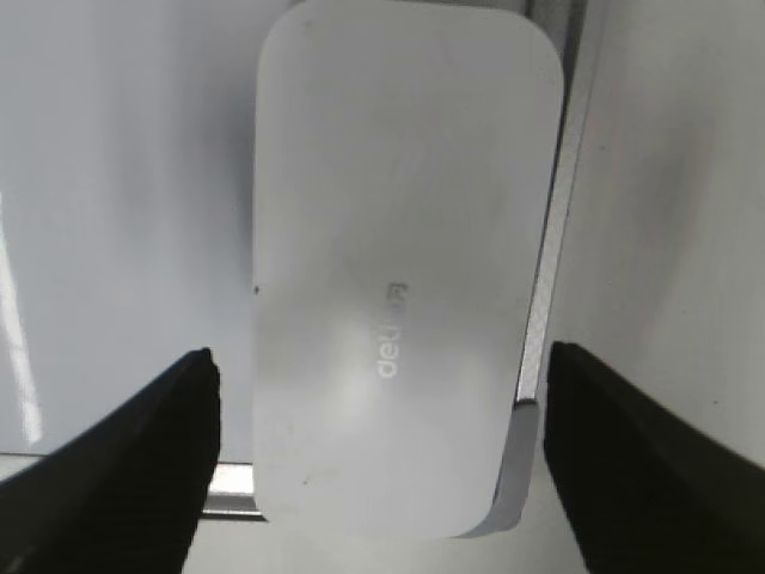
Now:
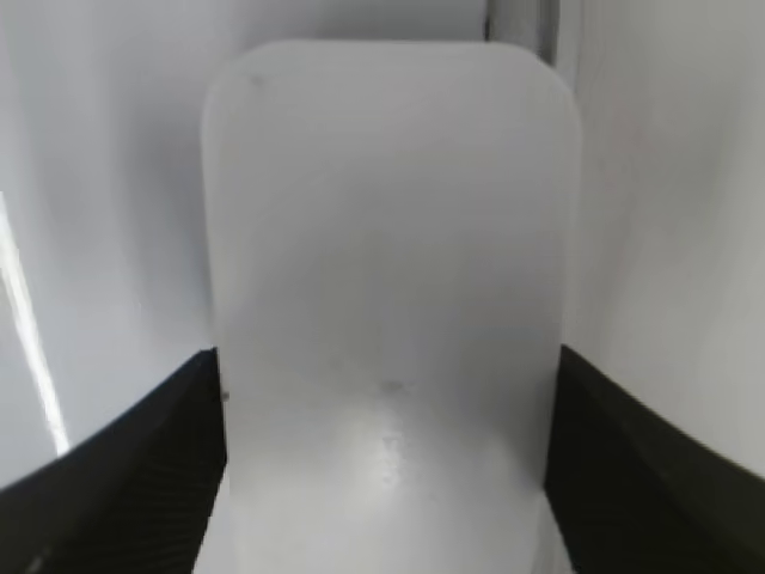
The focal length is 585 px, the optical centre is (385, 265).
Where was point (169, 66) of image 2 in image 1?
out of view
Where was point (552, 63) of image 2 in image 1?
out of view
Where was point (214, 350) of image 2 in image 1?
on the gripper
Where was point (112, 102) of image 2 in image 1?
out of view
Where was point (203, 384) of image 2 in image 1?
on the gripper
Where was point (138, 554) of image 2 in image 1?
on the gripper
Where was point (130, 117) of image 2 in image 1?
out of view
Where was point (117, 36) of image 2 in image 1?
out of view
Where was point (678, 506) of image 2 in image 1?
on the gripper
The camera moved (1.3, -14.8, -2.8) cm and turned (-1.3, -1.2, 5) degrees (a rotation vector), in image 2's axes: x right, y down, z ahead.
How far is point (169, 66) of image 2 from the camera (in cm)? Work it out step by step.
Match in image 1: out of view, so can't triangulate
Estimated depth ≈ 12.8 cm
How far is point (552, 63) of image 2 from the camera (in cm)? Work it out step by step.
Match in image 1: out of view, so can't triangulate
Estimated depth ≈ 13.3 cm
